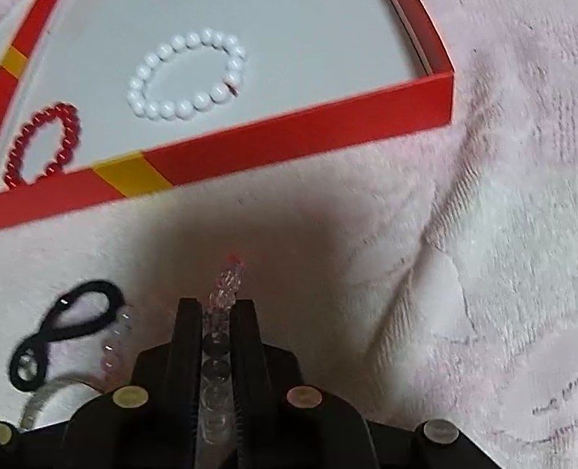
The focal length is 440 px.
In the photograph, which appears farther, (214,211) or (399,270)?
(214,211)

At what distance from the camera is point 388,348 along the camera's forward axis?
0.140 meters

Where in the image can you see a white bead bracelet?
[188,83]

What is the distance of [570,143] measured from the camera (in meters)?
0.155

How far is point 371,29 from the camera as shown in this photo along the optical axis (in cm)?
20.3

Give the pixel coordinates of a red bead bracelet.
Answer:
(43, 152)

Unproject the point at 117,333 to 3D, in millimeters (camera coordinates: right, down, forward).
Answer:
(-68, 42, 168)

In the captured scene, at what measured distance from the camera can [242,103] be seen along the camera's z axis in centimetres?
20.1

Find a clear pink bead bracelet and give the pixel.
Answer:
(229, 287)

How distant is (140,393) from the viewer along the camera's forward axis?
0.079 meters

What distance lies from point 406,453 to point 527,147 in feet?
0.445

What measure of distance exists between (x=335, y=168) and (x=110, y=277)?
4.18 inches

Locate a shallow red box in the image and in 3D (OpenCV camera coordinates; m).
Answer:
(274, 139), at (-0.005, -0.036, 0.169)

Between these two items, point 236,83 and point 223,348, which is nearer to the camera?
point 223,348

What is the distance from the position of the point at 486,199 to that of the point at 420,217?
0.087 feet

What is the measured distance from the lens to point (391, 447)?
7.6 centimetres

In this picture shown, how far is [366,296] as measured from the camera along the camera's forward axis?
0.151m

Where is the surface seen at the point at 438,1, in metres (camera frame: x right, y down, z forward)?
(0.088, -0.124, 0.210)

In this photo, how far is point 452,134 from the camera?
172 mm

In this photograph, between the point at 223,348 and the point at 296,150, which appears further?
the point at 296,150

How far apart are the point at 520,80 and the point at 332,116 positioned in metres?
0.097
